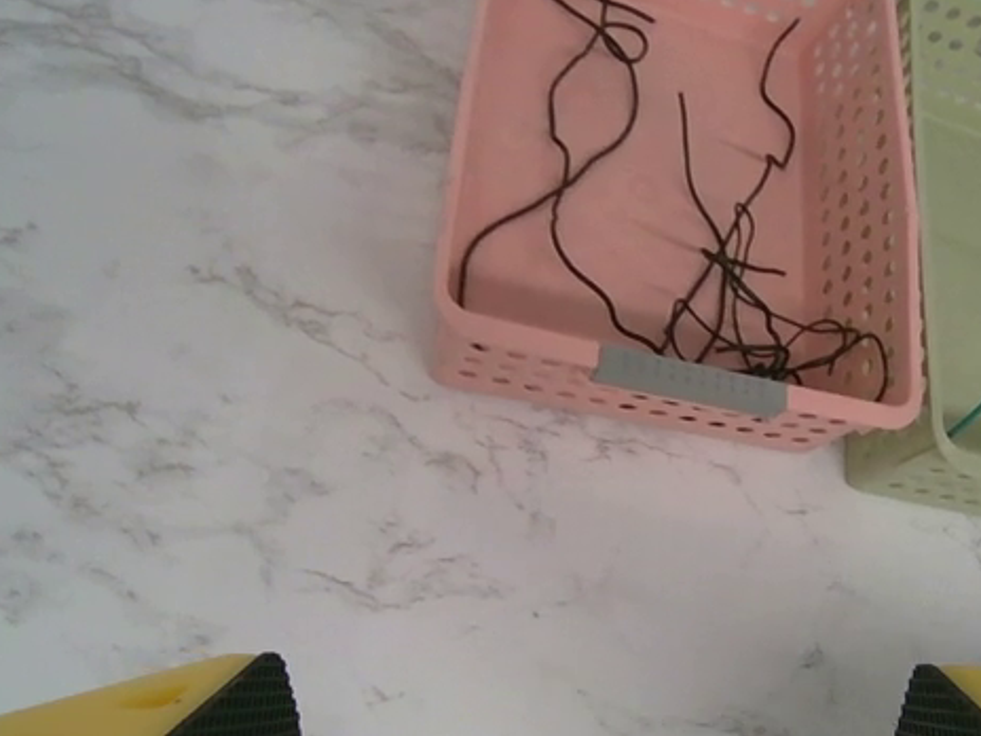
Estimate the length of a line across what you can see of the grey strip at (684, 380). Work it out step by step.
True size ≈ 7.8 cm
Endpoints: (600, 362), (786, 403)
Size in pixels = √((786 - 600)² + (403 - 362)²) = 190 px
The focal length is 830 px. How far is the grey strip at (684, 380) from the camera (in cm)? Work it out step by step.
Distance = focal length · true size / size in pixels = 830 · 7.8 / 190 = 34.1 cm
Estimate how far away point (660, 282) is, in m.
0.427
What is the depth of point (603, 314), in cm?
41.1
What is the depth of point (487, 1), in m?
0.348
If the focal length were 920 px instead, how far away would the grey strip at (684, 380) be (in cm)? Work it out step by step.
Distance = focal length · true size / size in pixels = 920 · 7.8 / 190 = 37.8 cm
